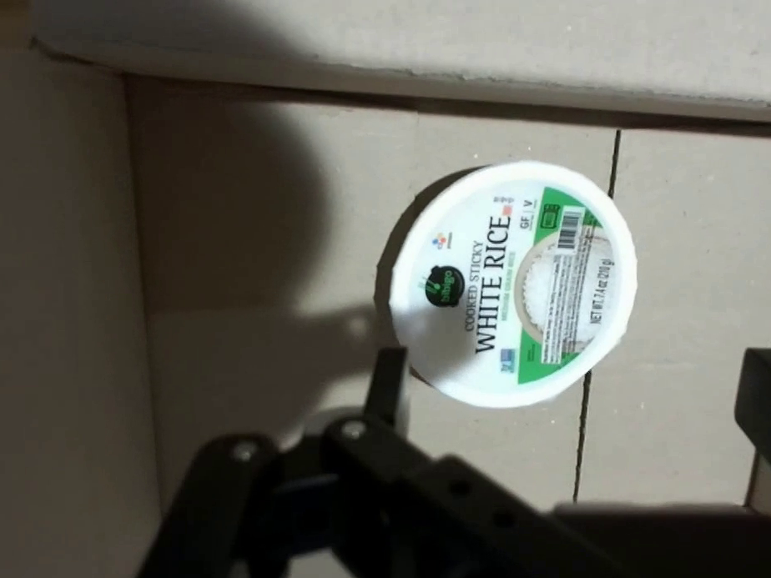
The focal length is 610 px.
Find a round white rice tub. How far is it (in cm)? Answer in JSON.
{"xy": [511, 287], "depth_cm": 33.3}
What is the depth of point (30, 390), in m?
0.209
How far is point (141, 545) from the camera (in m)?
0.315
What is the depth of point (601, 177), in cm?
35.1
